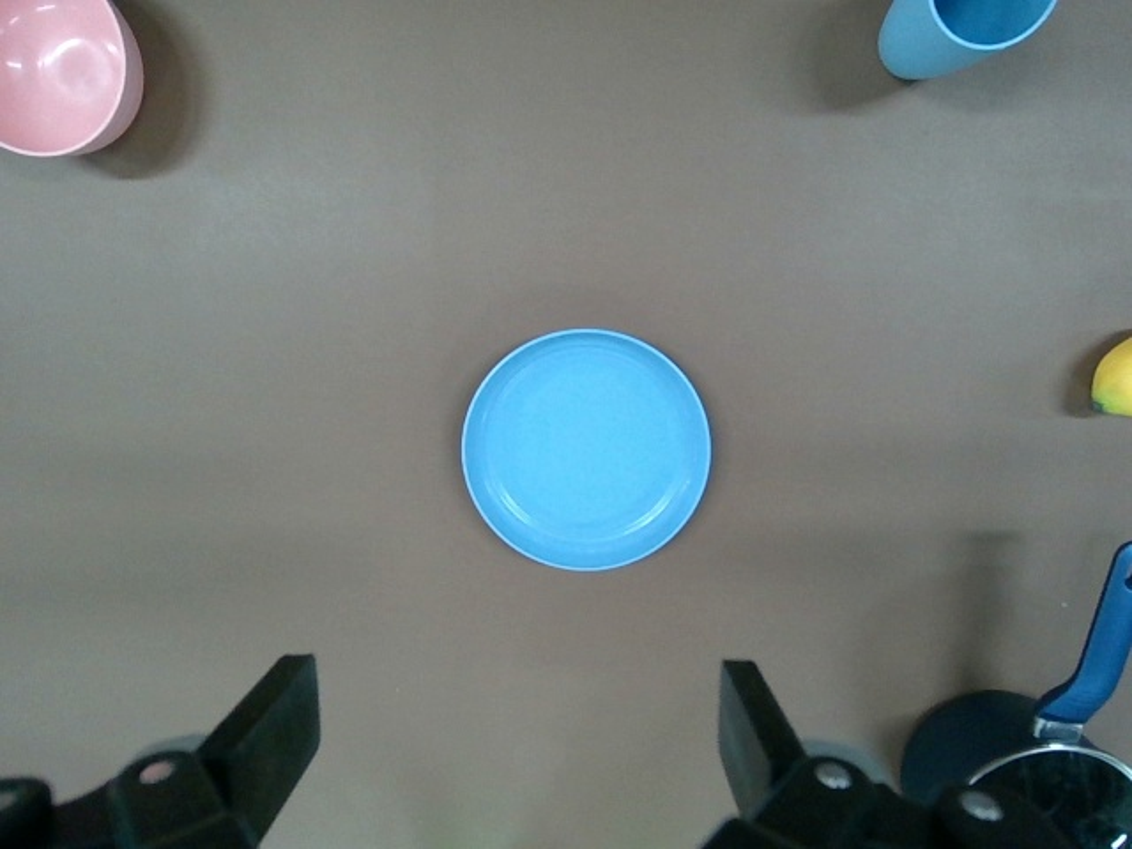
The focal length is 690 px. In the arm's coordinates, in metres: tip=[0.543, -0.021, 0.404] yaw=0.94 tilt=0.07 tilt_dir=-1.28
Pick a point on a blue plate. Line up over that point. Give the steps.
Blue plate: at (588, 437)
Going straight down, the gripper lands at: (572, 416)
Gap right in the image ≈ 0.013 m
Gap up in the image ≈ -0.018 m
Image right, in the arm's axes = (cos(yaw), sin(yaw)) = (cos(0.94), sin(0.94)) = (0.590, 0.808)
Image up, in the arm's axes = (-sin(yaw), cos(yaw)) = (-0.808, 0.590)
Move = gap right × image right + gap up × image up = 0.013 × (0.590, 0.808) + (-0.018) × (-0.808, 0.590) = (0.022, 0.000) m
New position = tip + move = (0.543, -0.021) + (0.022, 0.000) = (0.565, -0.021) m
Distance to move = √(0.022² + 0.000²) = 0.022 m
Lined up to begin with (within 0.02 m)? 0.022 ≥ 0.02, so no
